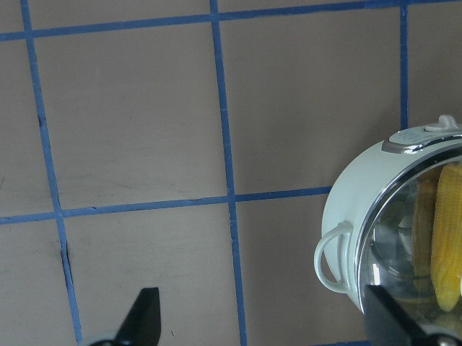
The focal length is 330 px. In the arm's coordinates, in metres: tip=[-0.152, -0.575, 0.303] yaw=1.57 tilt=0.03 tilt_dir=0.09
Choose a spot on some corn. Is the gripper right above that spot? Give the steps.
Corn: pixel (446, 241)
Going straight down, the gripper lands at: (241, 186)
Offset right in the image ≈ 0.236 m
Offset up in the image ≈ -0.052 m
Image right, in the arm's axes = (cos(yaw), sin(yaw)) = (cos(1.57), sin(1.57)) = (0.001, 1.000)
Image up, in the arm's axes = (-sin(yaw), cos(yaw)) = (-1.000, 0.001)
Move = offset right × image right + offset up × image up = 0.236 × (0.001, 1.000) + (-0.052) × (-1.000, 0.001) = (0.052, 0.236) m
New position = tip + move = (-0.152, -0.575) + (0.052, 0.236) = (-0.100, -0.339) m
Length of the move = √(0.052² + 0.236²) = 0.242 m
Lined up (within 0.02 m)? 0.242 ≥ 0.02, so no
